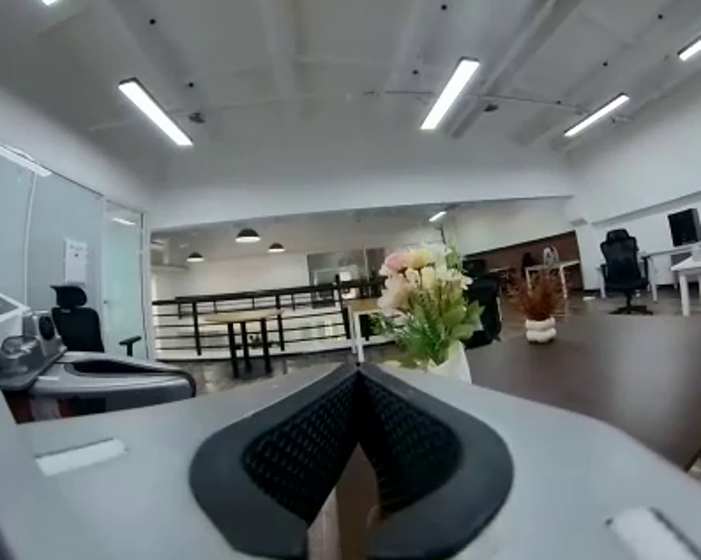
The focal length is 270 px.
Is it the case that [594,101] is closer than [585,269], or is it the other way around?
[594,101]

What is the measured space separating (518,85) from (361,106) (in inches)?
92.44

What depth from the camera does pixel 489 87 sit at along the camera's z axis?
2.717m

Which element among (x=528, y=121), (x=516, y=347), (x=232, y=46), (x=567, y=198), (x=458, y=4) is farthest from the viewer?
(x=567, y=198)

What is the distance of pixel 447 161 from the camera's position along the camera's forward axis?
13.009 ft

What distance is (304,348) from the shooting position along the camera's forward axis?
401.2 cm

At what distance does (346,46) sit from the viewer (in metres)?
2.314

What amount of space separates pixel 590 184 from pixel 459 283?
574.8 centimetres

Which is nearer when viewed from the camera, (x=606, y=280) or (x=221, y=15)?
(x=221, y=15)

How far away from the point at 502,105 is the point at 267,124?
146.08 inches

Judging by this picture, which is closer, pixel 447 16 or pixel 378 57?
pixel 447 16

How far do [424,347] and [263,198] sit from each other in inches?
152.38

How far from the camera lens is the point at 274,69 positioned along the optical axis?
247.9 cm

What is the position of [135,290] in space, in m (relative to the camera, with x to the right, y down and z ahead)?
(-3.115, 0.266, 3.332)

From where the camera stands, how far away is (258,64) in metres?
2.434

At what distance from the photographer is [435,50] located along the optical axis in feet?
7.540

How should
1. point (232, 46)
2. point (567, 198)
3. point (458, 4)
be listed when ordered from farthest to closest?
point (567, 198)
point (232, 46)
point (458, 4)

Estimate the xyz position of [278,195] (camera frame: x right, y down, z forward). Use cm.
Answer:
(-109.5, -124.0, 375.8)

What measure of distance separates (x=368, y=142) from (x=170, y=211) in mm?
3352

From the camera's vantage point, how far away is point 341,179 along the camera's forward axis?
3.831m

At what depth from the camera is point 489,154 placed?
4.019 m

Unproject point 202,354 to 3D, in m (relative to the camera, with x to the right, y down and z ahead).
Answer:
(-2.236, 1.181, 3.813)

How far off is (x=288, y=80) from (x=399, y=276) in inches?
137.26
